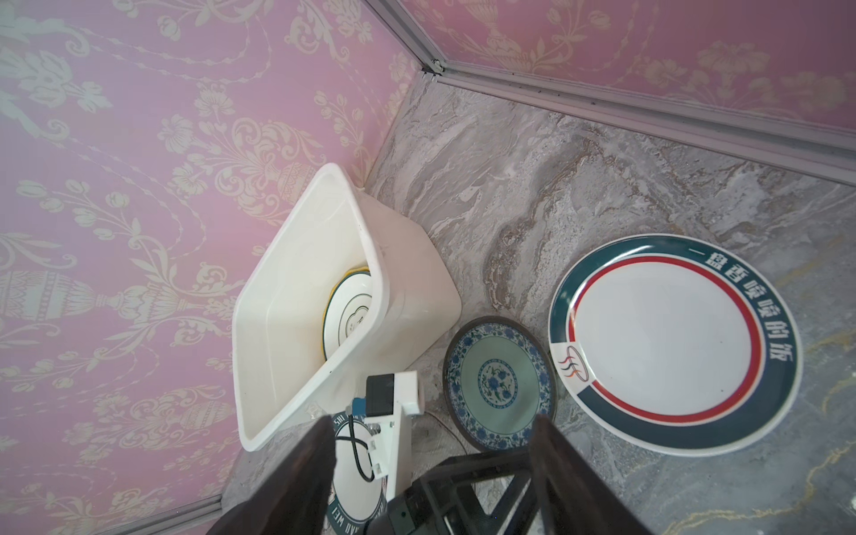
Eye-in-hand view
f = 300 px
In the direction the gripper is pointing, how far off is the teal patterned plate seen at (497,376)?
22 cm
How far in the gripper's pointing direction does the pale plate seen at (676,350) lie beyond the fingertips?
15 cm
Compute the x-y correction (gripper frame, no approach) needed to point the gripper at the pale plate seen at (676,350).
right: 22 cm and down: 10 cm
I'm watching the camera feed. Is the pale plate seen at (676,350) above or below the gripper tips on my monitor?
above
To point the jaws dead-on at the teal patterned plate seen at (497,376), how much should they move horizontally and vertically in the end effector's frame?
right: 9 cm and down: 20 cm
